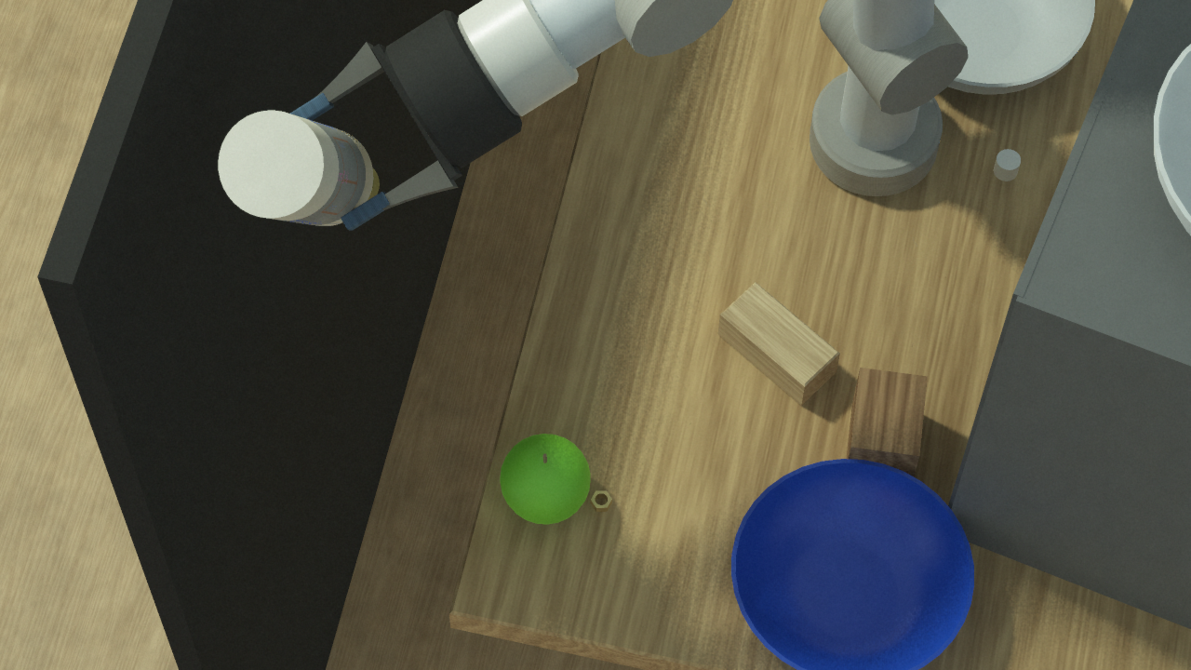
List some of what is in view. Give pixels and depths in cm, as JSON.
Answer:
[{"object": "bowl", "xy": [852, 569], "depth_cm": 187.0}]

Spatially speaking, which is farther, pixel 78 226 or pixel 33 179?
pixel 33 179

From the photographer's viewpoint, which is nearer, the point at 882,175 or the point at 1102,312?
the point at 1102,312

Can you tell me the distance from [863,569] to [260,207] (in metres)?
0.551

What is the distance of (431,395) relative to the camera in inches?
107.38

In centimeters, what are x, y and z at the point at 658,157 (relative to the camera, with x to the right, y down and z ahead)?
(4.6, -13.0, 202.2)

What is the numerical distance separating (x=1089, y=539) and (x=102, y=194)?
68.9cm

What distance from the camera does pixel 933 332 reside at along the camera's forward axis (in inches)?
77.08

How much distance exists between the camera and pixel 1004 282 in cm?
197.7

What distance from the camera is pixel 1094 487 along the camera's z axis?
5.709ft

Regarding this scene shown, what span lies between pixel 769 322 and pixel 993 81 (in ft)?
0.910

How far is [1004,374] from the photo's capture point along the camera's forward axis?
1665 millimetres

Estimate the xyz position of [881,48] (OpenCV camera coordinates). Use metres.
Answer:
(0.194, -0.194, 1.867)

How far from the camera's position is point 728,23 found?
2076 mm

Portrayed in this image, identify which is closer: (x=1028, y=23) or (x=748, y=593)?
(x=748, y=593)

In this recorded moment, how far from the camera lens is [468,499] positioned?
2677 millimetres

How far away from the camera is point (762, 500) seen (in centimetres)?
185.4

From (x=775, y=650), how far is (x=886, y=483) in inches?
5.85
